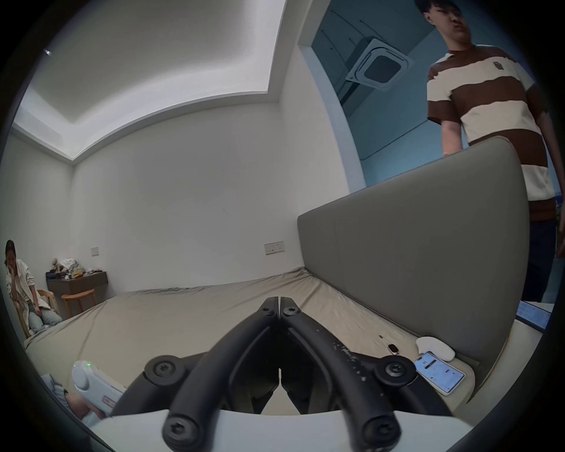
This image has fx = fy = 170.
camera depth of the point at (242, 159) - 1.50 m
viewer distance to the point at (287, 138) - 1.54 m
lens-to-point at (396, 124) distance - 3.88 m
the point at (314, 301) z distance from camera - 0.82 m
